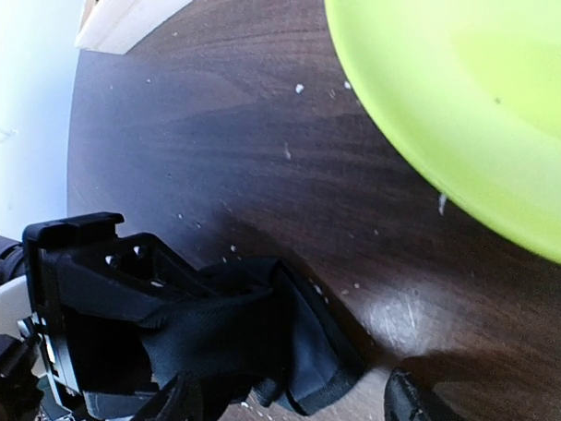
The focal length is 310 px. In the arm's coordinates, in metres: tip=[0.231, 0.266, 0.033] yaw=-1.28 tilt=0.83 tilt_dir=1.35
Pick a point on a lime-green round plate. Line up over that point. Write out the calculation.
Lime-green round plate: at (465, 82)
Where the gripper would land: (328, 365)
Error right in the picture ≈ 0.048 m
Error up in the picture ≈ 0.090 m
Picture right, in the arm's axes = (cos(yaw), sin(yaw)) = (cos(-1.28), sin(-1.28)) = (0.287, -0.958)
Picture up, in the arm's axes = (-sin(yaw), cos(yaw)) = (0.958, 0.287)
Move = error right × picture right + error up × picture up = 0.048 × (0.287, -0.958) + 0.090 × (0.958, 0.287) = (0.100, -0.020) m
New position = tip + move = (0.231, 0.266) + (0.100, -0.020) = (0.331, 0.246) m
Length of the move = √(0.100² + (-0.020)²) = 0.102 m
Lined up to begin with (within 0.02 m)? 0.102 ≥ 0.02, so no
